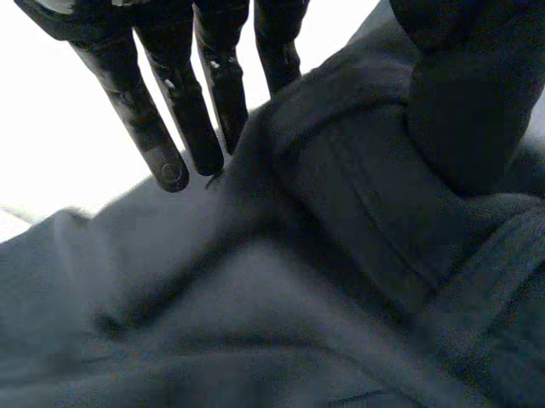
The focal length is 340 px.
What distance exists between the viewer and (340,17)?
53.6 centimetres

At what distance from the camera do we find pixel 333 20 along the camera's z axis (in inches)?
21.14

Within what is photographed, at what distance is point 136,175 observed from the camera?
0.54m
